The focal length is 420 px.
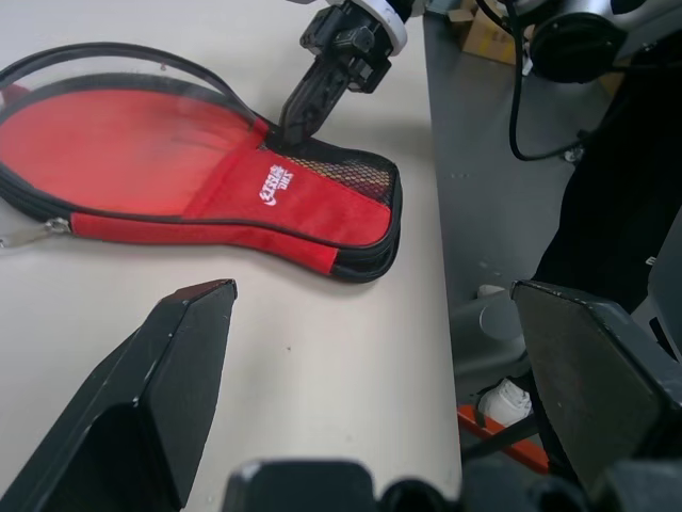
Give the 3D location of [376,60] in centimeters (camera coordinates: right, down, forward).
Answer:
(2.4, -13.5, 28.4)

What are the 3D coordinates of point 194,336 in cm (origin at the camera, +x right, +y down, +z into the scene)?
(-2.6, 1.4, 7.5)

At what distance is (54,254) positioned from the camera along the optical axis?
0.218 metres

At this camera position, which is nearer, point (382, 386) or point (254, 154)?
point (382, 386)

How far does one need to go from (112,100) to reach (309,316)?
0.213 m

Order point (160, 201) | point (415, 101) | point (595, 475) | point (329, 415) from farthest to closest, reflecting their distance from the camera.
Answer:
point (415, 101), point (160, 201), point (329, 415), point (595, 475)

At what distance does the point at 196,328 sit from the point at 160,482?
2.5 centimetres

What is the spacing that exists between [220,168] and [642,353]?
9.74 inches

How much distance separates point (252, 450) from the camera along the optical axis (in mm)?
179

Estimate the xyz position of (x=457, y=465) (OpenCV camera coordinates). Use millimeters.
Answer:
(55, 96, 197)

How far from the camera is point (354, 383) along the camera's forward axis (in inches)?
8.32

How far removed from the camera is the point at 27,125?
0.259 m

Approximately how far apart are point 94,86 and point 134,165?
0.088 meters

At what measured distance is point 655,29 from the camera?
0.854ft

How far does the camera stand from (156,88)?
12.51 inches

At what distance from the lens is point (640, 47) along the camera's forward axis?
0.269m

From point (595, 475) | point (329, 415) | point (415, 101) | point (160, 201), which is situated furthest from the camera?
point (415, 101)

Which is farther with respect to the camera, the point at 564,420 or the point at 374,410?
the point at 374,410

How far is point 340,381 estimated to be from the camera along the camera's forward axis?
0.210 metres

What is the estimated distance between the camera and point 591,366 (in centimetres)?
7.2

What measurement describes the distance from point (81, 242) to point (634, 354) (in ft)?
0.806

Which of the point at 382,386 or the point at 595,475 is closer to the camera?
the point at 595,475

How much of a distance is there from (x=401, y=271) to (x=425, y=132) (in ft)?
0.574
